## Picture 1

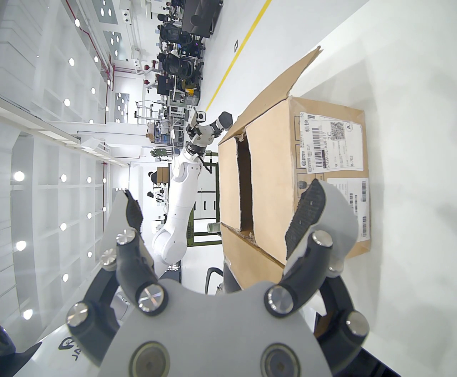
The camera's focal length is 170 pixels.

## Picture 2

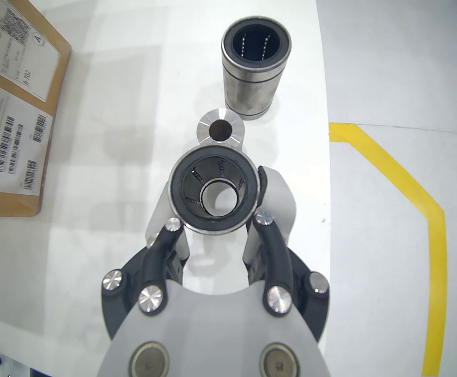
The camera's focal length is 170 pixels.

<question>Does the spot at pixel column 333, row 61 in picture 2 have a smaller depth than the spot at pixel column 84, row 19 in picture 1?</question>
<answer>yes</answer>
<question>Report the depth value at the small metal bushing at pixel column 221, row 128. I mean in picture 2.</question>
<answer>approximately 0.4 feet</answer>
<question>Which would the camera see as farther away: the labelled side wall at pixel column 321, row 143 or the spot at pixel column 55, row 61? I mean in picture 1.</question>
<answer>the spot at pixel column 55, row 61</answer>
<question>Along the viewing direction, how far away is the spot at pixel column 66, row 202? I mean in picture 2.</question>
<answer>approximately 0.6 feet</answer>
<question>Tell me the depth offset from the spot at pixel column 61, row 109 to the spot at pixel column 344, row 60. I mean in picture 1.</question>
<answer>approximately -12.9 feet</answer>
